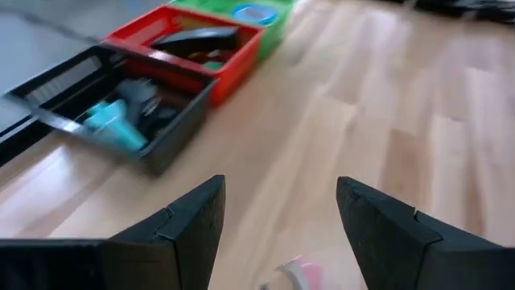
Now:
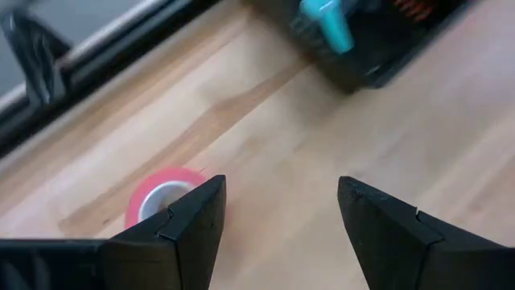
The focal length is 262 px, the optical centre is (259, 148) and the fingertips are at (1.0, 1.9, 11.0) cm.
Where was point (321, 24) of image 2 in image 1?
[114, 133]
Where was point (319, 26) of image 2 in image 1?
[114, 135]
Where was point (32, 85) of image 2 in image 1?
out of view
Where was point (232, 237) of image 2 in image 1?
out of view
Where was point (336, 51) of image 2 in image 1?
[134, 149]
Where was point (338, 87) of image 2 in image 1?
[146, 173]
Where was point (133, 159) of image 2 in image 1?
out of view
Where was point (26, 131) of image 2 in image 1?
out of view
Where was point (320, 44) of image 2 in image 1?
[120, 148]
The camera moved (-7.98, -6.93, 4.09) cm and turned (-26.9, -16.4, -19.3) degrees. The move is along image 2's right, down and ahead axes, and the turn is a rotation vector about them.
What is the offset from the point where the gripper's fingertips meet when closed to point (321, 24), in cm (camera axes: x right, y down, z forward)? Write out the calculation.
In image 1: (114, 133)
Lens distortion: small
Without the rotation = (114, 133) rotated by (26.9, 16.4, 19.3) degrees = (219, -34)
Shift in x = 219 - 321 = -102 px
Pixels from centre = 219 - 259 = -40 px
Depth = (focal length · move right - pixels from centre · move ahead) / shift = (262 · (-7.98) - (-40) · 4.09) / (-102) = (-2090.76 - (-163.6)) / (-102) = -1927.16 / (-102) = 18.9 cm
Right of the camera = (x - centre x) · depth / focal length = (321 - 259) · 18.9 / 262 = 4.5 cm
Down from the camera = (y - centre y) · depth / focal length = (24 - 148) · 18.9 / 262 = -8.9 cm
Offset = (right, down, depth) - fingertips = (4.5, -8.9, 18.9) - (1.0, 1.9, 11.0) = (3.5, -10.8, 7.9) cm
Between the fingers? no
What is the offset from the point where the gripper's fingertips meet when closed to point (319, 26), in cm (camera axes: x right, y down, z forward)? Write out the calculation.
In image 1: (114, 135)
Lens distortion: small
Without the rotation = (114, 135) rotated by (26.9, 16.4, 19.3) degrees = (218, -32)
Shift in x = 218 - 319 = -101 px
Pixels from centre = 218 - 259 = -41 px
Depth = (focal length · move right - pixels from centre · move ahead) / shift = (262 · (-7.98) - (-41) · 4.09) / (-101) = (-2090.76 - (-167.69)) / (-101) = -1923.07 / (-101) = 19.0 cm
Right of the camera = (x - centre x) · depth / focal length = (319 - 259) · 19.0 / 262 = 4.4 cm
Down from the camera = (y - centre y) · depth / focal length = (26 - 148) · 19.0 / 262 = -8.8 cm
Offset = (right, down, depth) - fingertips = (4.4, -8.8, 19.0) - (1.0, 1.9, 11.0) = (3.4, -10.7, 8.0) cm
Between the fingers? no
